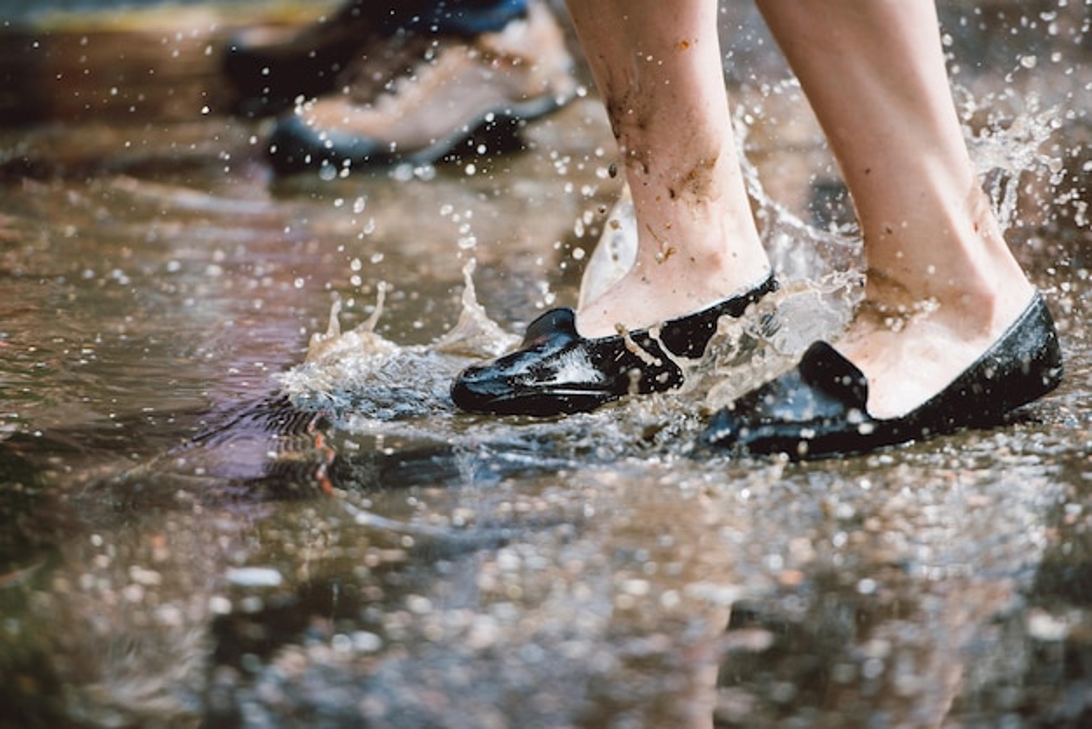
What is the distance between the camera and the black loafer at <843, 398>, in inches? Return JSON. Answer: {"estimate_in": 55.4}
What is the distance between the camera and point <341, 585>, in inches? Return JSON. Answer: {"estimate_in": 48.2}
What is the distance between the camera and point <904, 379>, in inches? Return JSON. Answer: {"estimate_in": 56.0}
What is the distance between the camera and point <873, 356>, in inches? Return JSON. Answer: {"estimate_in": 56.8}
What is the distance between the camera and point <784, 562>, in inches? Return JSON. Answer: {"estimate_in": 48.9}
